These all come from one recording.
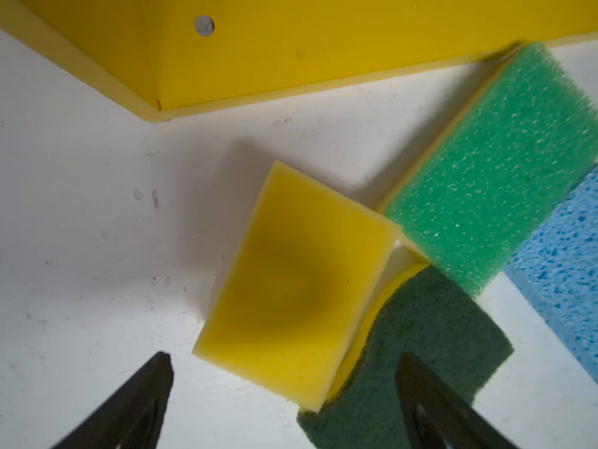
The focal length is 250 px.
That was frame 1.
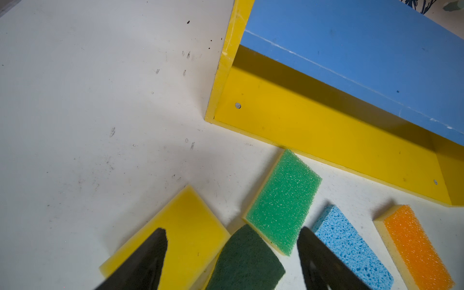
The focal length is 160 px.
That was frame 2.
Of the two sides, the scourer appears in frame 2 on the right.
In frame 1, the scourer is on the right.
